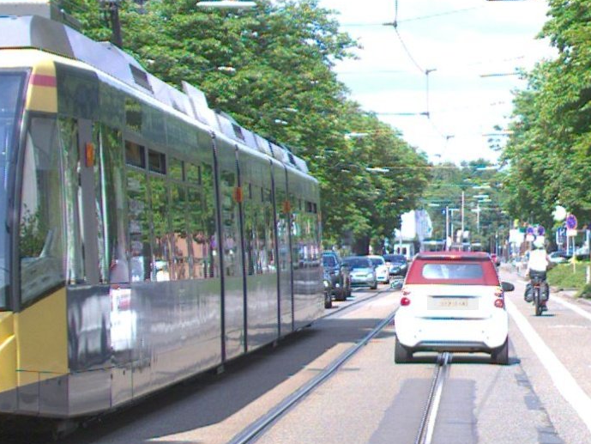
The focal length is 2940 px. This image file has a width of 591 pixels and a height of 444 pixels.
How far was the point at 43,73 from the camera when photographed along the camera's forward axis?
21.8m

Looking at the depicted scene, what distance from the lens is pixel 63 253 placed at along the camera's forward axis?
23.0 metres

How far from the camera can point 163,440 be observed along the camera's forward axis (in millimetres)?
24204

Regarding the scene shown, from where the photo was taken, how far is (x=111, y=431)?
25.5 m

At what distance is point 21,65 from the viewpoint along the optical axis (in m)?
21.9

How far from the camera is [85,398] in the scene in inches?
858

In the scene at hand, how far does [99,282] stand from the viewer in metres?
22.5

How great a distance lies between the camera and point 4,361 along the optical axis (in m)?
21.1

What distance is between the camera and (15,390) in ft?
69.0
